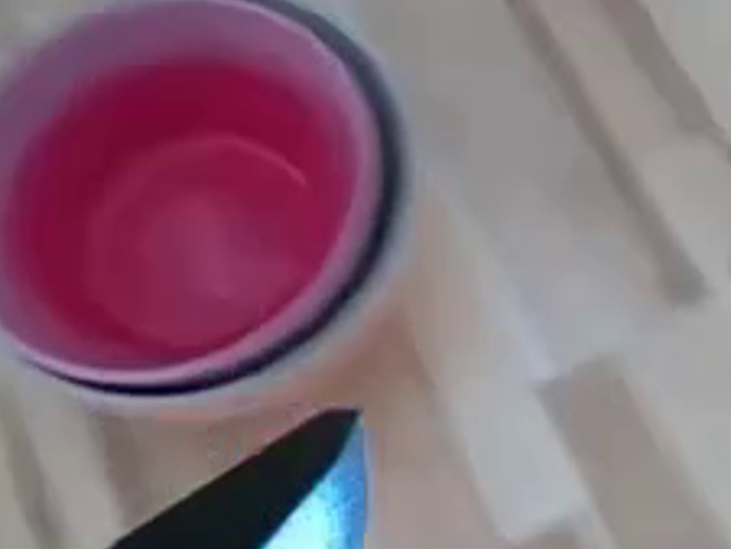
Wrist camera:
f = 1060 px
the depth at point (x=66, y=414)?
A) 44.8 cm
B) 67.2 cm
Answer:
A
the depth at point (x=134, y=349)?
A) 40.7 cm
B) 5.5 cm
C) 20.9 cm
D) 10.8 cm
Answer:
A
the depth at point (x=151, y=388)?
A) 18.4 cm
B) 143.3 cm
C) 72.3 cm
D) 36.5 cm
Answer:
D
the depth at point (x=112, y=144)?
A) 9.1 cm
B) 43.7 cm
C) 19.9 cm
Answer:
B
